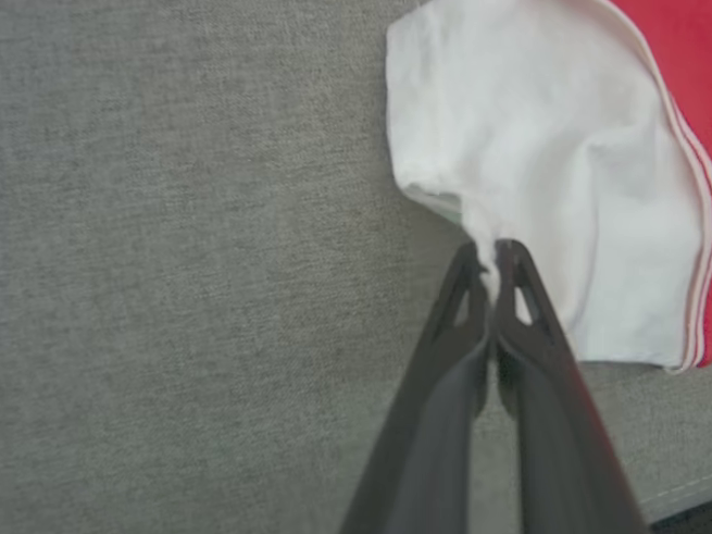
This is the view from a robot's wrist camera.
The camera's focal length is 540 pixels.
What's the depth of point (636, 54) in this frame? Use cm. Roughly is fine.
15 cm.
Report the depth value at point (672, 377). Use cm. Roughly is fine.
17 cm.
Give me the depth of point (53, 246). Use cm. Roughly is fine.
17 cm.
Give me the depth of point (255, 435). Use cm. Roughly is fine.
17 cm.
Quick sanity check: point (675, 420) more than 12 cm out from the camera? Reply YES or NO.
YES.
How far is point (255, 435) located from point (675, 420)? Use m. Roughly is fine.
0.14 m.
